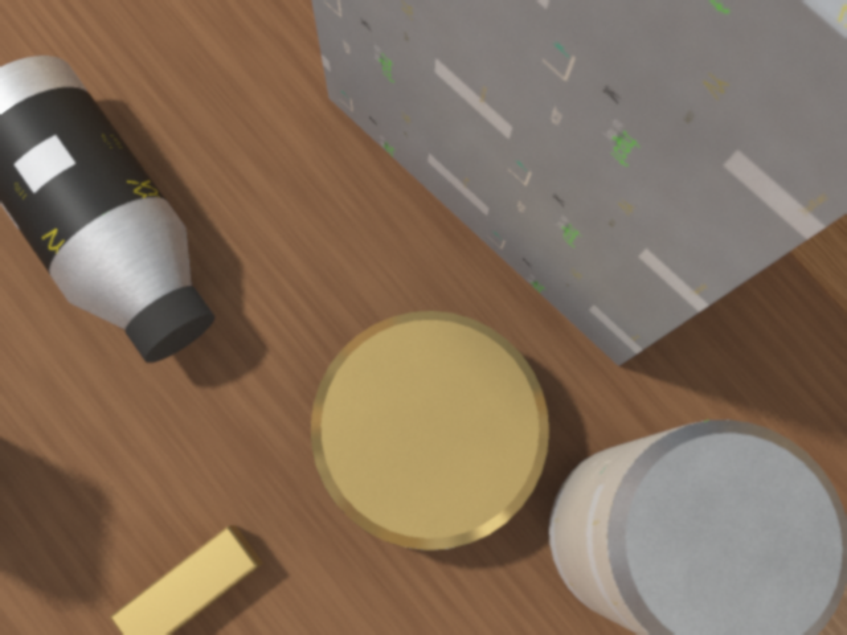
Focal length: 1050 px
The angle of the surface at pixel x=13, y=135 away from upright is 79 deg.
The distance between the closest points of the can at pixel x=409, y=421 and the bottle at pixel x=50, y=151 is 5 cm.
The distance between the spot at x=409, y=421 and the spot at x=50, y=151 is 16 cm.
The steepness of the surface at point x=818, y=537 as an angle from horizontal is 0 deg.
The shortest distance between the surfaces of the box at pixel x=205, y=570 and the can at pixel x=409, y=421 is 4 cm.
